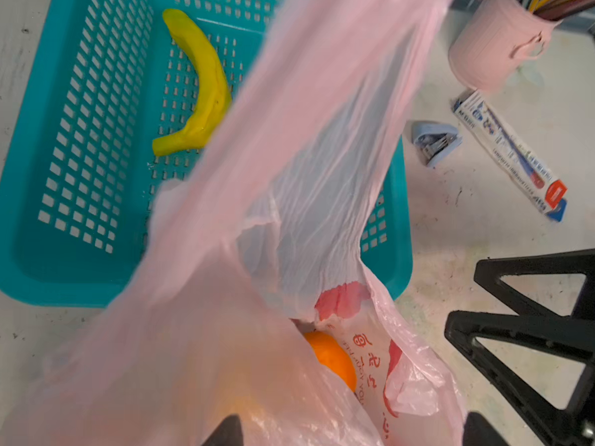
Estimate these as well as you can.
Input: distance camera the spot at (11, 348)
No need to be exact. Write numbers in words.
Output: two hundred ninety-five millimetres
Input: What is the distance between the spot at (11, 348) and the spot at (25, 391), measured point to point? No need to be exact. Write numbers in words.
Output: thirty-three millimetres
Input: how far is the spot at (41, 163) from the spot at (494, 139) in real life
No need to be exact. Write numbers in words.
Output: four hundred sixty-six millimetres
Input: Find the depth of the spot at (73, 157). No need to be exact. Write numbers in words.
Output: two hundred seventy-one millimetres
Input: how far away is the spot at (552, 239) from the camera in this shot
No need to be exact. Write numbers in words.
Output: four hundred three millimetres
